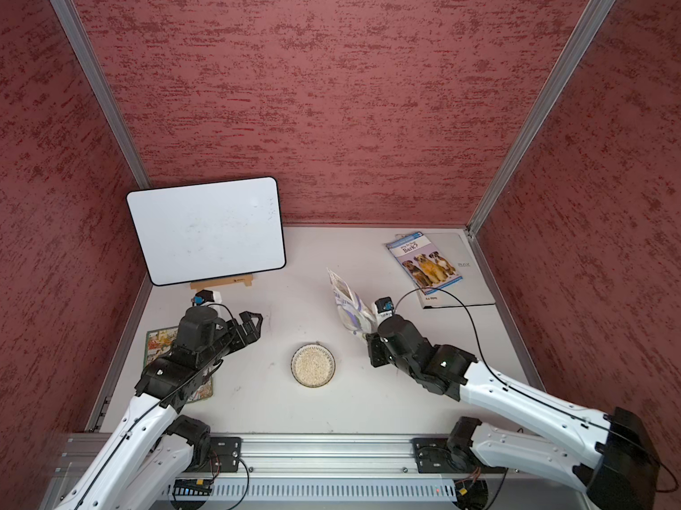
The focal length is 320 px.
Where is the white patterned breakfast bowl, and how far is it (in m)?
(313, 366), 0.839 m
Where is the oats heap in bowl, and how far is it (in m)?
(313, 366), 0.839 m
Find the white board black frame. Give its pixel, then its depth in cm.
(189, 233), 94.6 cm
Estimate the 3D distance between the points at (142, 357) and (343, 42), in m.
0.980
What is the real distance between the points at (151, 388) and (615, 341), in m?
0.937
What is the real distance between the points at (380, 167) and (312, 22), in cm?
46.5
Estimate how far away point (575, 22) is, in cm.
76.8
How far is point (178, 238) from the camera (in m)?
0.938
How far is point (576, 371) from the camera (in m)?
0.798
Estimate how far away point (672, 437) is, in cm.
59.3
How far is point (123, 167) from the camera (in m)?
0.998
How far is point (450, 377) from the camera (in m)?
0.542
